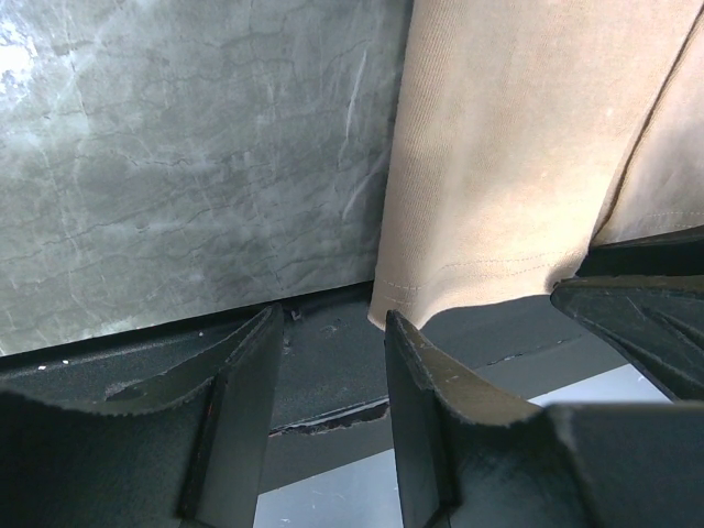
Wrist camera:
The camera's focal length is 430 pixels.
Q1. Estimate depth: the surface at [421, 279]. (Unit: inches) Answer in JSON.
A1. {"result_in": 5.9}

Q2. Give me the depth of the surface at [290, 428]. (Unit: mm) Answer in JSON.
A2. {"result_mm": 190}

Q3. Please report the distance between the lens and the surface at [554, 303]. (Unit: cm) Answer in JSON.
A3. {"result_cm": 18.1}

